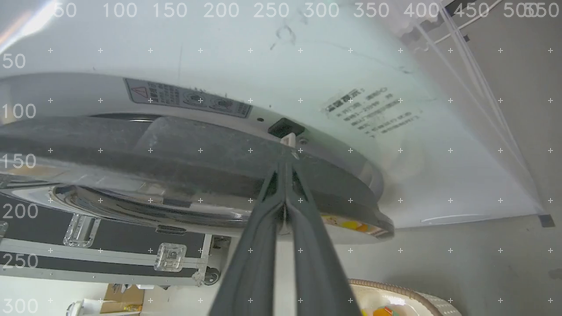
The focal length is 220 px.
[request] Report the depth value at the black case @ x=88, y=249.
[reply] 83.9 cm
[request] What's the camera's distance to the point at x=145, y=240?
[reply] 96.4 cm
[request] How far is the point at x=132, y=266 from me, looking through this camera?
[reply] 91.0 cm
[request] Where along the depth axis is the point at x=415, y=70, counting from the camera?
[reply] 8.9 cm
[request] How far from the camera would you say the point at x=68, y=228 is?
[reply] 82.4 cm
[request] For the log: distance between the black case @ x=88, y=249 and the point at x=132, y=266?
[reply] 18.4 cm
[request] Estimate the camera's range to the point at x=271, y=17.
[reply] 7.4 cm
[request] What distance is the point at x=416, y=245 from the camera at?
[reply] 48.9 cm
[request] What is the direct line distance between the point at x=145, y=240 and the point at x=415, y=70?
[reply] 118.1 cm
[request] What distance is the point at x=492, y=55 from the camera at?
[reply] 47.1 cm
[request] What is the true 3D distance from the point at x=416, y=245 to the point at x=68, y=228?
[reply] 121.3 cm
